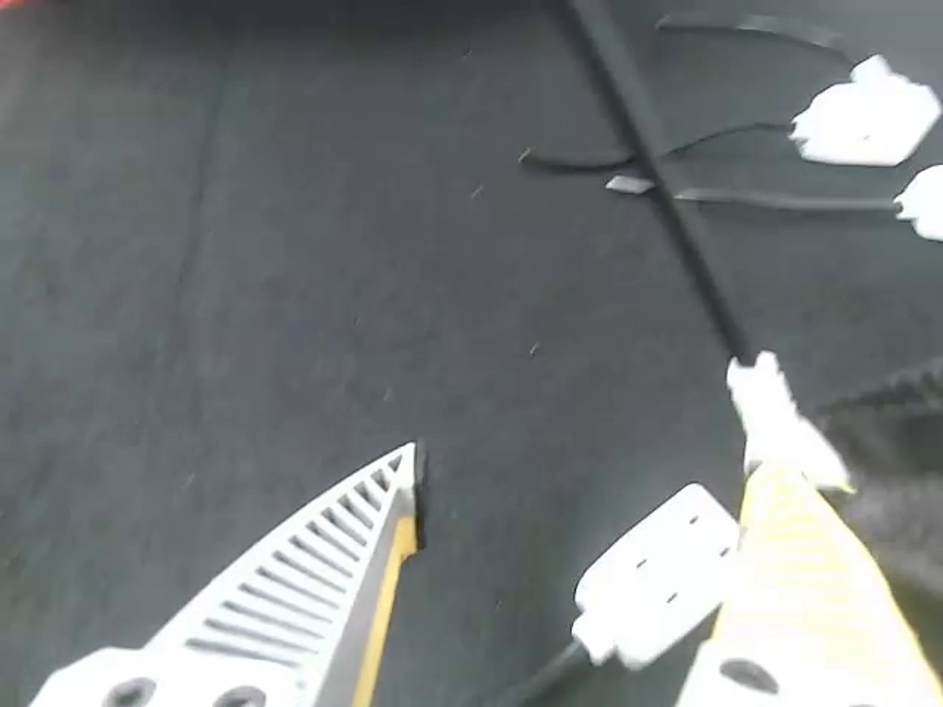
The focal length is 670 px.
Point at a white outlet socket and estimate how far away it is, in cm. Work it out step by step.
Pixel: (651, 572)
Edges: (583, 644), (733, 519)
Span in the image = √((733 - 583)² + (644 - 519)²) = 195 px
Actual span ≈ 6.3 cm
Depth = focal length · actual span / span in the image = 670 · 6.3 / 195 = 21.6 cm
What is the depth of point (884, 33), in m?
0.355
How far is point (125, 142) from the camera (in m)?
0.300
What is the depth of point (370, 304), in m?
0.258
